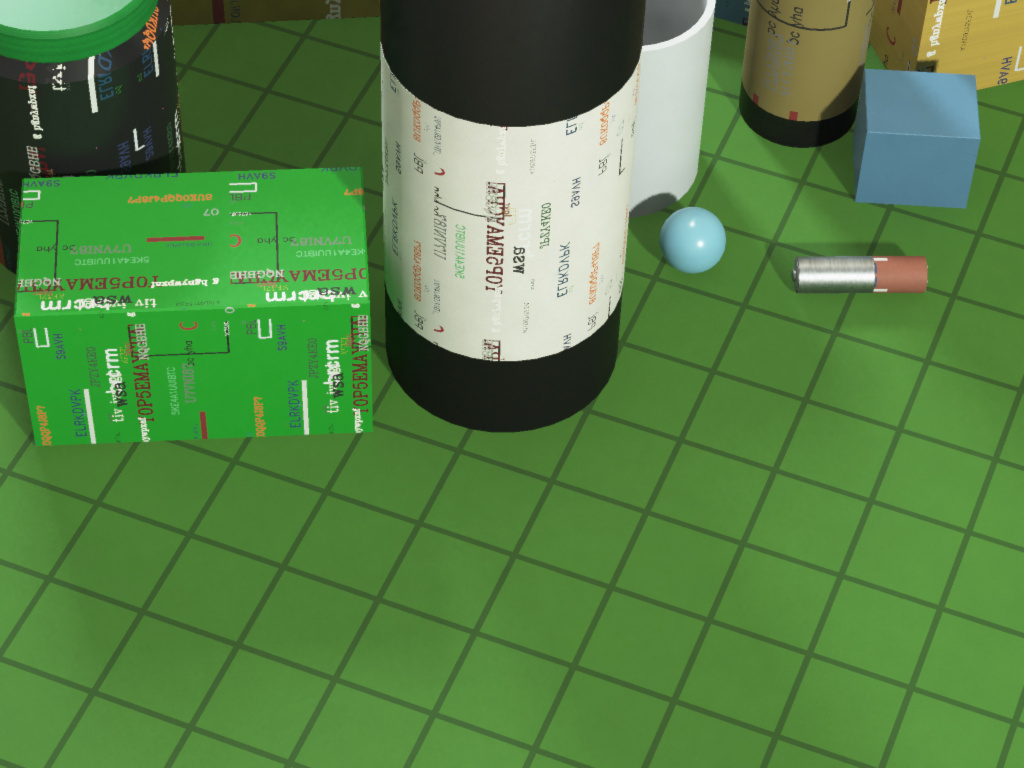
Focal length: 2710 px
The ball seen at (692, 240) has a depth from the camera of 1035 mm.
The camera's distance to the box seen at (194, 305) comes out to 939 mm.
From where the picture was taken, the point at (823, 21) is about 1050 mm away.
